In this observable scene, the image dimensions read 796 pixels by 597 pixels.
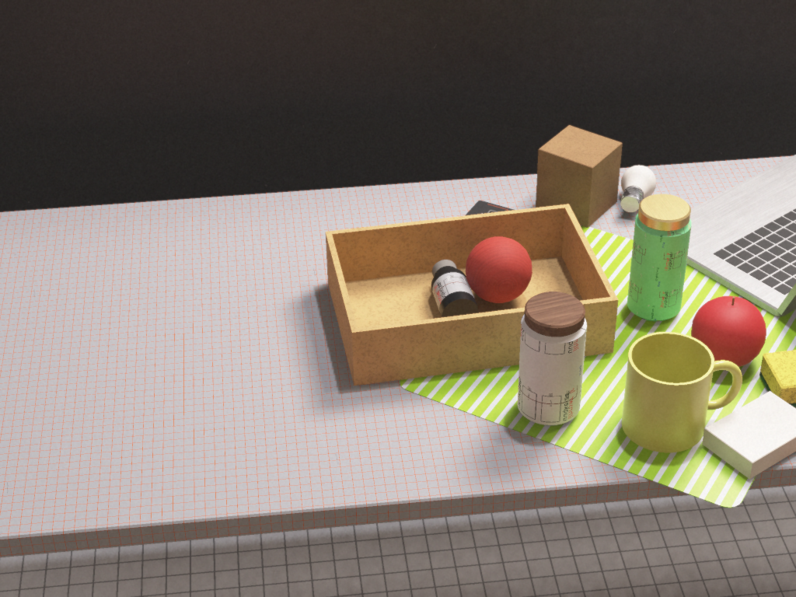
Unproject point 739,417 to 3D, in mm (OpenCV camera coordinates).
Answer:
(361, 126, 1566)

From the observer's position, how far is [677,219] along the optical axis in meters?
1.655

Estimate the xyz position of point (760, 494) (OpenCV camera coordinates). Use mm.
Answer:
(604, 327, 2472)

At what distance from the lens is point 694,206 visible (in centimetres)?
193.9

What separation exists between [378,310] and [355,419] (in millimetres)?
192

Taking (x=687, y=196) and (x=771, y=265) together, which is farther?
(x=687, y=196)

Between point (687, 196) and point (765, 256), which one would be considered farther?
point (687, 196)

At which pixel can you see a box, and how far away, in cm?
(754, 434), 154.4 cm

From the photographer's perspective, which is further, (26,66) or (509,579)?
(509,579)

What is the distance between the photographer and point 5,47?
201.0cm

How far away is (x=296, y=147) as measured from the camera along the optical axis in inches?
84.84

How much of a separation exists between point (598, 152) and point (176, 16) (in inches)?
23.80

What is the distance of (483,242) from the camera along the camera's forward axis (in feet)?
5.697

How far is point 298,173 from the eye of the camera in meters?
2.182

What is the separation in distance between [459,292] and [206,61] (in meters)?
0.580

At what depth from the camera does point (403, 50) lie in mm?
2083

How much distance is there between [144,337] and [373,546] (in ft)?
2.592

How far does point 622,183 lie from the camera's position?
76.34 inches
